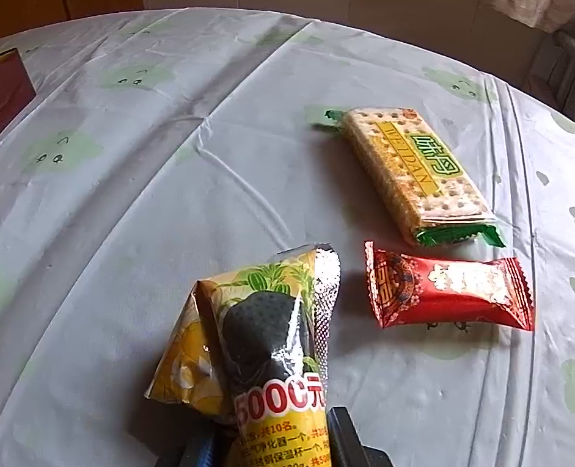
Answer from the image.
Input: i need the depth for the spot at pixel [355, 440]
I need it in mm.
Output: 87 mm
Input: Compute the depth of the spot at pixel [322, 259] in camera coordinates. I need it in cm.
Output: 11.8 cm
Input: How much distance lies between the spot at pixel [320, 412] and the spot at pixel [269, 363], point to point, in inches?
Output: 0.7 in
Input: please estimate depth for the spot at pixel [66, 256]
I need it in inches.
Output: 6.0 in
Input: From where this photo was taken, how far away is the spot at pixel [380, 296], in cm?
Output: 13.4 cm
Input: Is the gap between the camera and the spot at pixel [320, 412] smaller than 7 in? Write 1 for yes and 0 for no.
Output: 1
